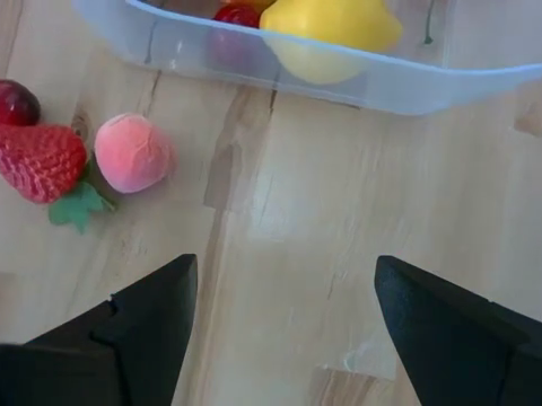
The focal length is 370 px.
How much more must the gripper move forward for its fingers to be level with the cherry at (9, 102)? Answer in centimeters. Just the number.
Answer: 5.4
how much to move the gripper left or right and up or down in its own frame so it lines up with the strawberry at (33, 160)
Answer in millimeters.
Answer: left 92 and up 26
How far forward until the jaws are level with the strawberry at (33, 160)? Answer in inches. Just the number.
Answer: 1.4
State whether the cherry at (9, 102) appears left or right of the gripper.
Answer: left
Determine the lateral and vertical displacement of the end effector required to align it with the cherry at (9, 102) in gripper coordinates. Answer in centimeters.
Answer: left 10.9 and up 4.5
